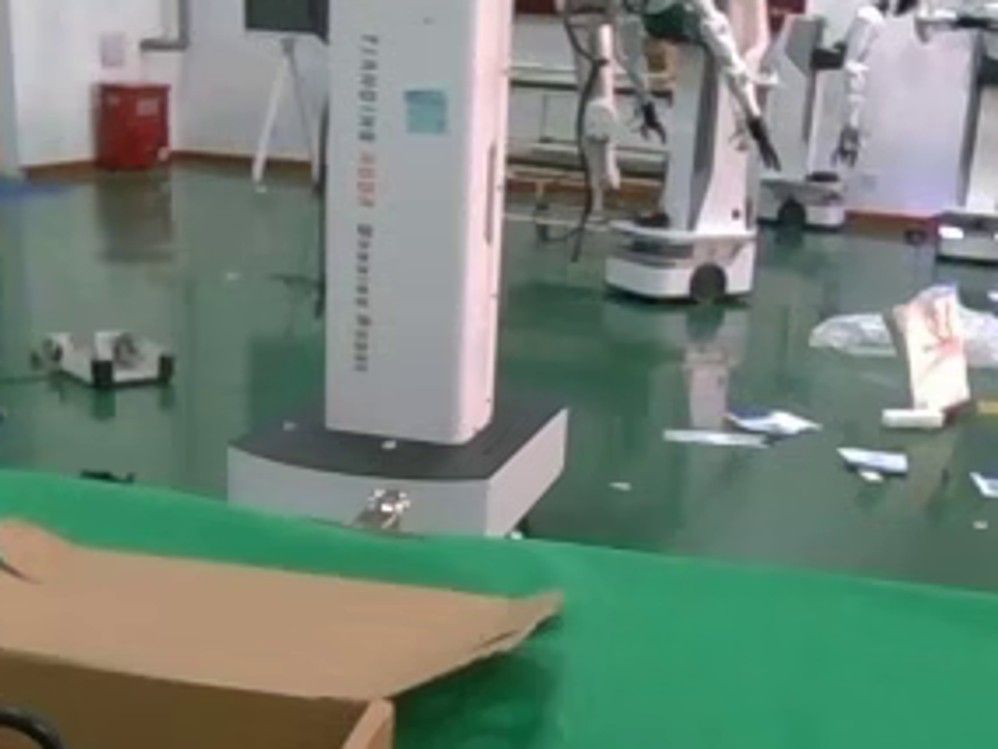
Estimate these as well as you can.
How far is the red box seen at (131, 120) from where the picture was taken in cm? 713.8 centimeters
